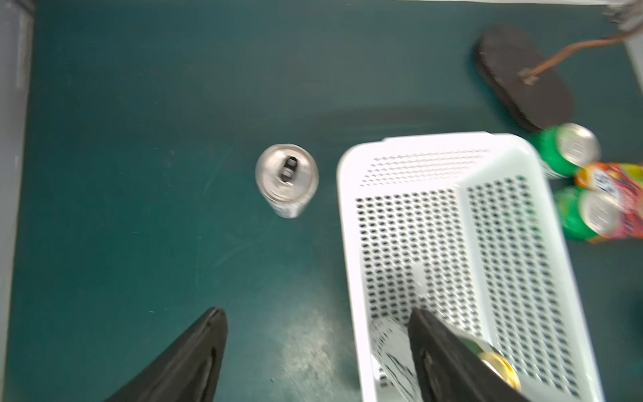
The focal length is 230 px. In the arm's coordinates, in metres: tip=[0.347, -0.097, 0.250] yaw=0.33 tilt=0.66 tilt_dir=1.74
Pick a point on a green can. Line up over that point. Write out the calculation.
Green can: pixel (568, 147)
Where the gripper would land: (299, 264)
Gap right in the picture ≈ 0.317 m
Gap up in the picture ≈ 0.133 m
Picture right, in the arm's axes = (cos(yaw), sin(yaw)) = (cos(0.33), sin(0.33)) = (0.946, 0.324)
Picture up, in the arm's axes = (-sin(yaw), cos(yaw)) = (-0.324, 0.946)
Move = gap right * picture right + gap up * picture up = 0.317 * (0.946, 0.324) + 0.133 * (-0.324, 0.946) = (0.257, 0.229) m
New position = tip + move = (0.347, -0.097) + (0.257, 0.229) = (0.604, 0.132) m
Length of the move = sqrt(0.257^2 + 0.229^2) = 0.344 m
Lined up already (within 0.02 m)? 0.344 >= 0.02, so no
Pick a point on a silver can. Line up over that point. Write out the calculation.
Silver can: pixel (286, 175)
Where the gripper would land: (299, 264)
Gap right in the picture ≈ -0.017 m
Gap up in the picture ≈ 0.088 m
Picture right, in the arm's axes = (cos(yaw), sin(yaw)) = (cos(0.33), sin(0.33)) = (0.946, 0.324)
Picture up, in the arm's axes = (-sin(yaw), cos(yaw)) = (-0.324, 0.946)
Move = gap right * picture right + gap up * picture up = -0.017 * (0.946, 0.324) + 0.088 * (-0.324, 0.946) = (-0.045, 0.078) m
New position = tip + move = (0.347, -0.097) + (-0.045, 0.078) = (0.302, -0.019) m
Length of the move = sqrt((-0.045)^2 + 0.078^2) = 0.090 m
Lined up already (within 0.02 m)? 0.090 >= 0.02, so no
